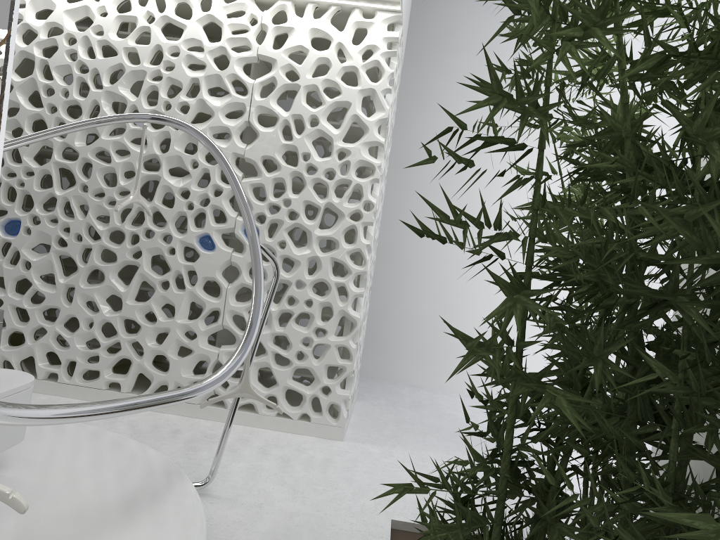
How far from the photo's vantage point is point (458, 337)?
1.51 meters

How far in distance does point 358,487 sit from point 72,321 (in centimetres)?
331

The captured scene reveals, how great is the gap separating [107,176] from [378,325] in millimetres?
3438

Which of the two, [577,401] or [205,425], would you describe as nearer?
[577,401]

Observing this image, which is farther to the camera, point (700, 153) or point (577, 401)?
point (577, 401)

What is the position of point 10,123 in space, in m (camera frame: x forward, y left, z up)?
(4.67, 2.62, 1.10)

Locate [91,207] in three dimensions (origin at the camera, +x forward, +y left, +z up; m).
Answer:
(4.63, 1.99, 0.46)

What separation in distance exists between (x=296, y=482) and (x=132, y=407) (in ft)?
5.81

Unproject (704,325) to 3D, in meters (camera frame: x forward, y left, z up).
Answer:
(1.39, -0.77, -0.12)

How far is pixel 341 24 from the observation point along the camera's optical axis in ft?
15.9

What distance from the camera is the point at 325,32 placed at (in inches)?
176

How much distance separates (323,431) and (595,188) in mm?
2976

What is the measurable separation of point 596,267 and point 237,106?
343 cm

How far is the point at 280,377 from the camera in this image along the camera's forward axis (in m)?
4.57

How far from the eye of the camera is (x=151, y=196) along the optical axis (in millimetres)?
5762

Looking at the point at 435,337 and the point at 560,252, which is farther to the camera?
the point at 435,337

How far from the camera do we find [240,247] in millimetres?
5138

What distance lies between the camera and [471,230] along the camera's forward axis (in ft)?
21.9

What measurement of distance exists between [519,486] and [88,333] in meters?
3.78

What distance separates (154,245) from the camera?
4604mm

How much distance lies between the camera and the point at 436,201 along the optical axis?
6698mm

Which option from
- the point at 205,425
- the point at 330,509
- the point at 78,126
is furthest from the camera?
the point at 205,425

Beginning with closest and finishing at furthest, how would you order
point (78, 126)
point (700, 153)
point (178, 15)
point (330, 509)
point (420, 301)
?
point (700, 153), point (330, 509), point (78, 126), point (178, 15), point (420, 301)
